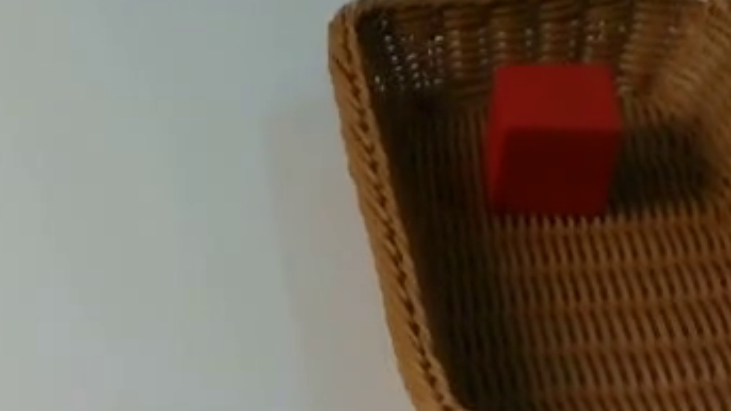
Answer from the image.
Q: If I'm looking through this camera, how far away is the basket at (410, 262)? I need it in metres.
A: roughly 0.518 m
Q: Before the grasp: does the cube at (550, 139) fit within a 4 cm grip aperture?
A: no
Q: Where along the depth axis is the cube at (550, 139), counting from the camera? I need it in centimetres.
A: roughly 58.1 cm
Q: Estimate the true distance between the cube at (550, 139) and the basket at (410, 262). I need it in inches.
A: roughly 4.3 in
